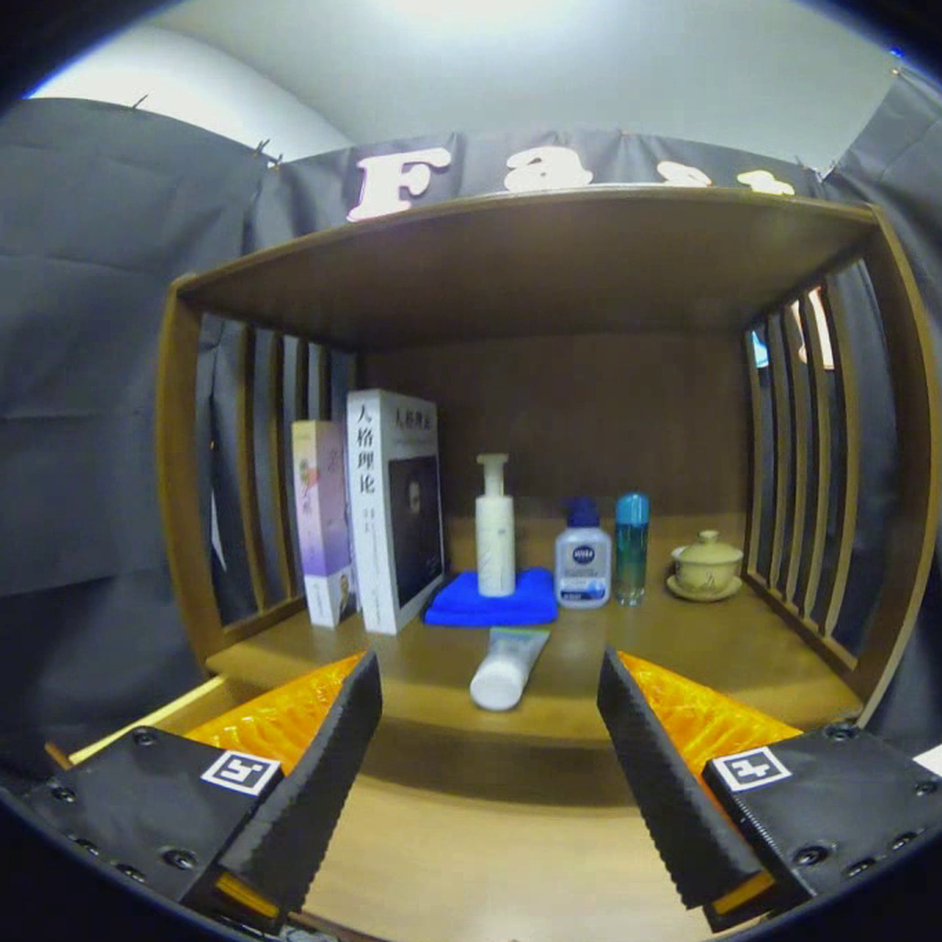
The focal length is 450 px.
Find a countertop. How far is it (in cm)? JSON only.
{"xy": [706, 657], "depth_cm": 33.0}
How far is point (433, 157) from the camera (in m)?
0.965
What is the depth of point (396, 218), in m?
0.244
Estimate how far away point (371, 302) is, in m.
0.395
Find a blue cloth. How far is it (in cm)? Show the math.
Pixel: (465, 603)
Edge pixels: (431, 600), (555, 596)
Apparent size = sqrt((555 - 431)^2 + (600 - 596)^2) = 124 px
Actual size ≈ 12.9 cm
Distance = focal length * actual size / apparent size = 450 * 12.9 / 124 = 46.8 cm
